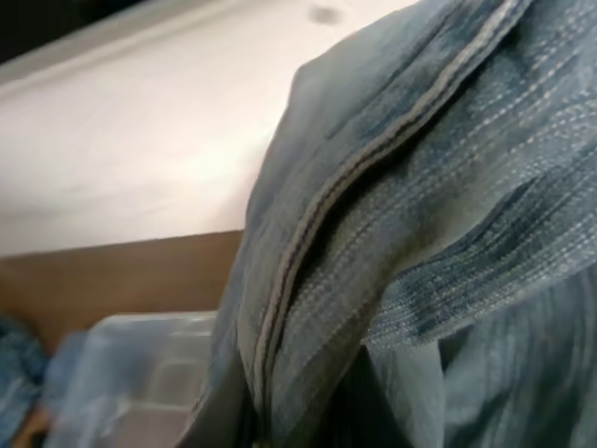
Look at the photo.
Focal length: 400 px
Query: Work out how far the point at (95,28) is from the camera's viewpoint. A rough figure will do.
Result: 50 cm.
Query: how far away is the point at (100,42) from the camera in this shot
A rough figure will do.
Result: 50 cm.
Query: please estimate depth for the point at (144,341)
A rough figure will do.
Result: 60 cm.
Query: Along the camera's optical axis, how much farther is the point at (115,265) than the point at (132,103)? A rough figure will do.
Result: 26 cm.
